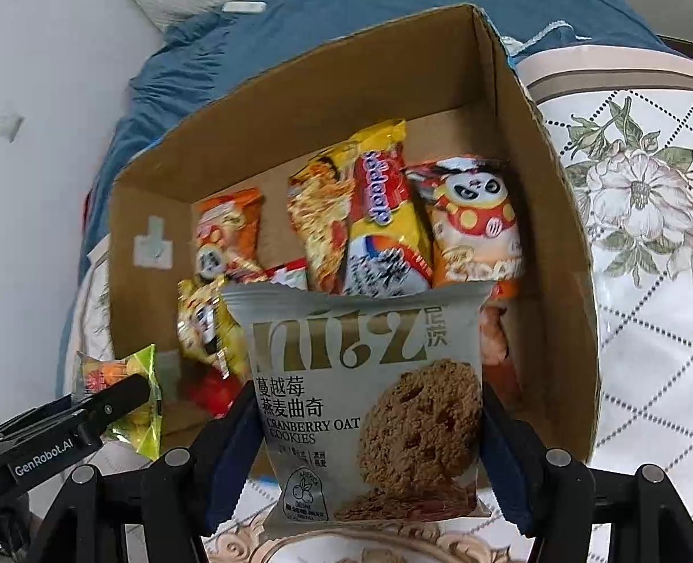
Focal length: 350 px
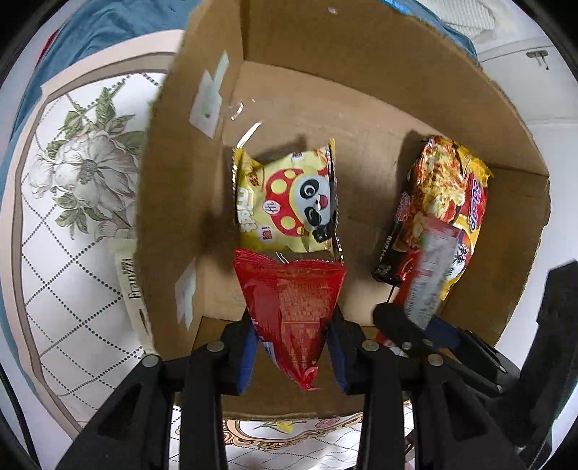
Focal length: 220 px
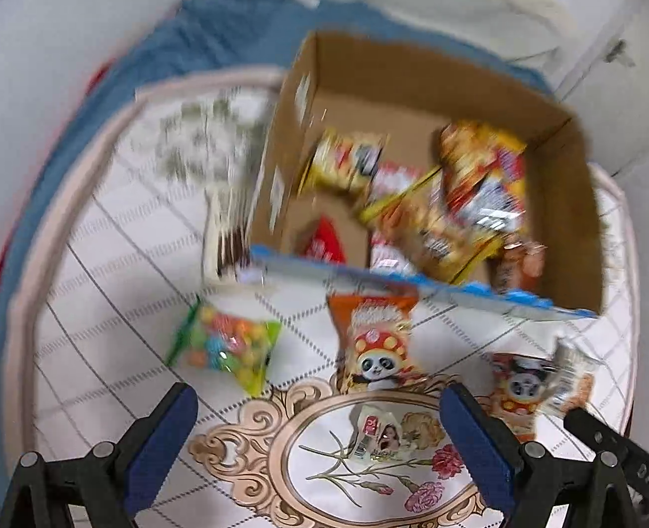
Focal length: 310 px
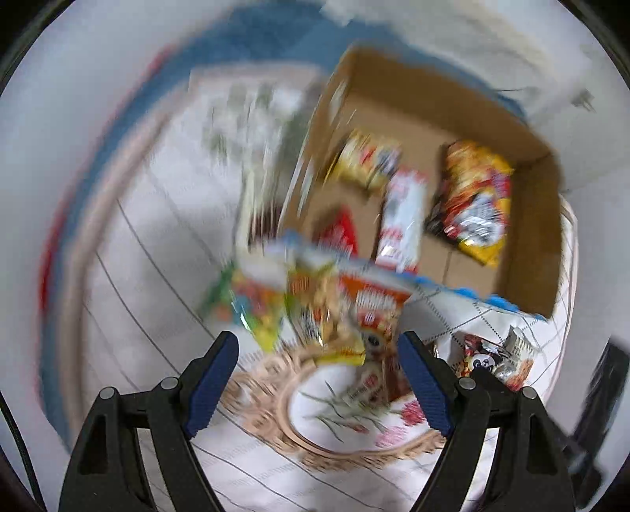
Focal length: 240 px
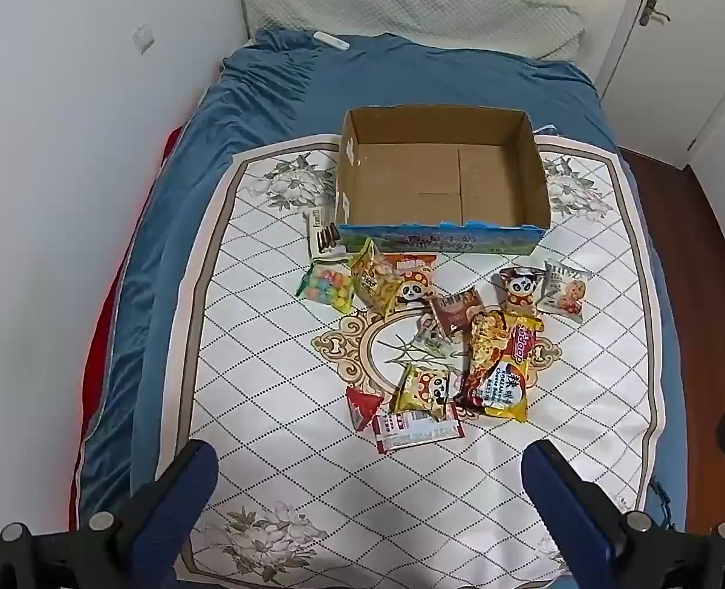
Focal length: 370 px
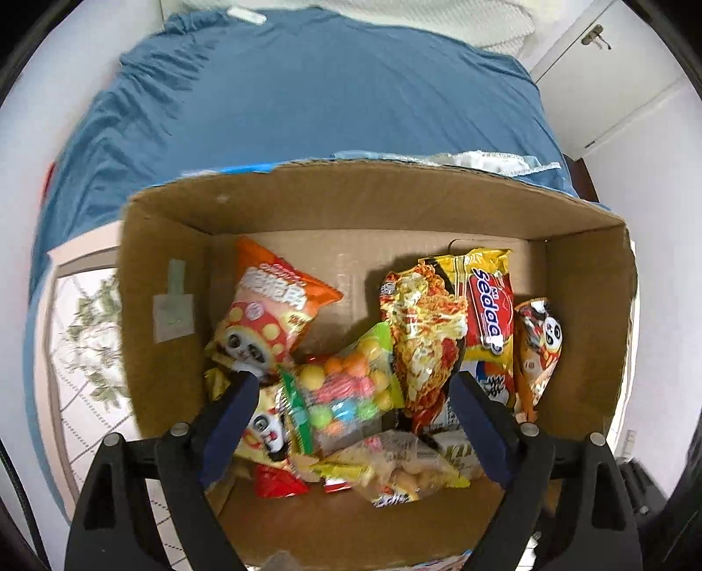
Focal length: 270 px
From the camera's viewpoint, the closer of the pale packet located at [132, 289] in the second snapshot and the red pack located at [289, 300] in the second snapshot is the red pack.
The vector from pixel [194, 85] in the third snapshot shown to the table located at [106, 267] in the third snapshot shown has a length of 0.26 metres.
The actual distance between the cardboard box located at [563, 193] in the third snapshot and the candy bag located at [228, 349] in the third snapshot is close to 0.41 metres.
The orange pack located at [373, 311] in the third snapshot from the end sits 0.27 metres from the camera.
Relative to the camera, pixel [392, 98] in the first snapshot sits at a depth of 0.23 metres.
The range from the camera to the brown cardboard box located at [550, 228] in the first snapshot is 0.16 metres.
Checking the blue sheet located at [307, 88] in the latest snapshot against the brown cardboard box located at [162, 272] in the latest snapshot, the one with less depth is the brown cardboard box.
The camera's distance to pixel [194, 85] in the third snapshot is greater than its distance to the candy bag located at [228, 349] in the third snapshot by 0.08 metres.
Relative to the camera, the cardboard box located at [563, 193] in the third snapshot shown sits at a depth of 0.28 metres.
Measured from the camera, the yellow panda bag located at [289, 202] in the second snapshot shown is 0.14 metres away.
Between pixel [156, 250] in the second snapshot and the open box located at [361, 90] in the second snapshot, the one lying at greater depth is the open box located at [361, 90] in the second snapshot.
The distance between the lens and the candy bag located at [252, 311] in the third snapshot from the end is 0.25 metres.
